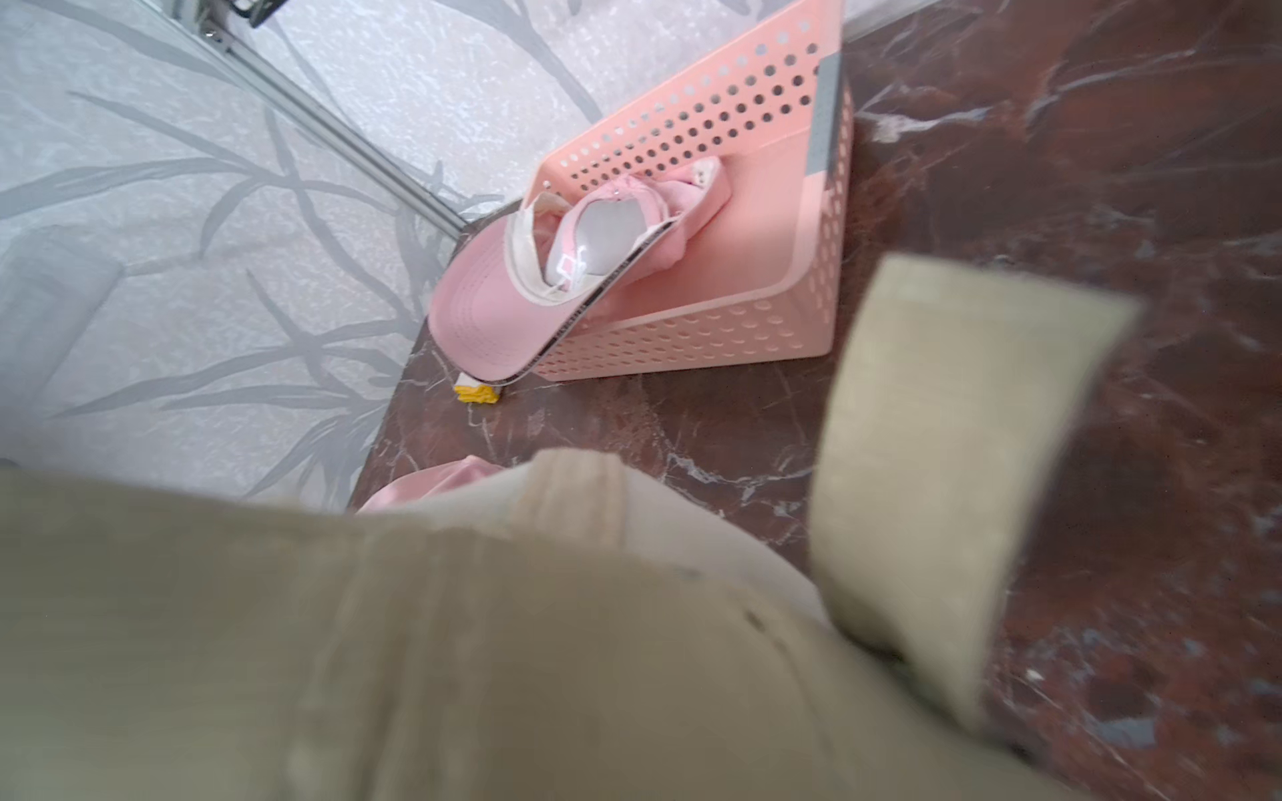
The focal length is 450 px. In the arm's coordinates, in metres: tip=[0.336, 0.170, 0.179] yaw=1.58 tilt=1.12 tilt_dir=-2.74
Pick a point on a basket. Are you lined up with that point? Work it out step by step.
Basket: at (693, 332)
Going straight down, the gripper lands at: (855, 674)
Error right in the picture ~ -0.041 m
Error up in the picture ~ 0.171 m
Picture right, in the arm's axes = (cos(yaw), sin(yaw)) = (cos(1.58), sin(1.58)) = (-0.009, 1.000)
Picture up, in the arm's axes = (-sin(yaw), cos(yaw)) = (-1.000, -0.009)
Move = error right * picture right + error up * picture up = -0.041 * (-0.009, 1.000) + 0.171 * (-1.000, -0.009) = (-0.171, -0.043) m
Target = tip + move = (0.336, 0.170) + (-0.171, -0.043) = (0.165, 0.127) m
Length of the move = sqrt((-0.171)**2 + (-0.043)**2) = 0.176 m
Lined up (within 0.02 m)? 0.176 >= 0.02, so no
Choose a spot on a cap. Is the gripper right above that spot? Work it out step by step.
Cap: at (486, 659)
Going straight down, the gripper lands at: (855, 674)
Error right in the picture ~ 0.012 m (measured in the arm's xy plane; from this camera angle, the point appears left of the landing spot)
Error up in the picture ~ -0.002 m
Picture right, in the arm's axes = (cos(yaw), sin(yaw)) = (cos(1.58), sin(1.58)) = (-0.009, 1.000)
Picture up, in the arm's axes = (-sin(yaw), cos(yaw)) = (-1.000, -0.009)
Move = error right * picture right + error up * picture up = 0.012 * (-0.009, 1.000) + (-0.002) * (-1.000, -0.009) = (0.002, 0.012) m
Target = tip + move = (0.336, 0.170) + (0.002, 0.012) = (0.338, 0.182) m
Length of the move = sqrt(0.002**2 + 0.012**2) = 0.012 m
Lined up (within 0.02 m)? 0.012 < 0.02, so yes
